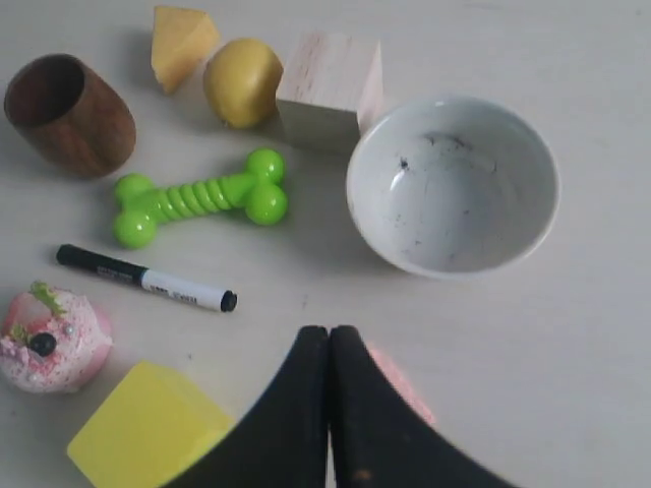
**Question:** How far forward, along the gripper's axis, is the bowl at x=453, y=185 from the tips of the jaws (millimeters)?
**Answer:** 245

**Question:** is the bowl more right than the gripper fingers
Reply YES or NO.
**Answer:** YES.

